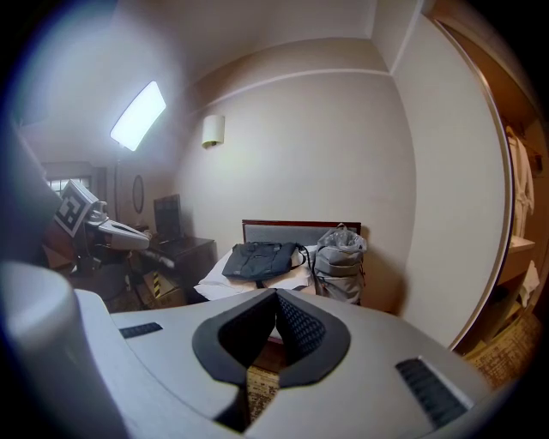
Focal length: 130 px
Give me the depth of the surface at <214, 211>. 1198 mm
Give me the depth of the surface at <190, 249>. 1013 mm
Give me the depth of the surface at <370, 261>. 821 mm
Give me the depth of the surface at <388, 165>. 679 mm
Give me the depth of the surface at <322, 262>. 635 mm
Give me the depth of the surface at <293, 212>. 940 mm
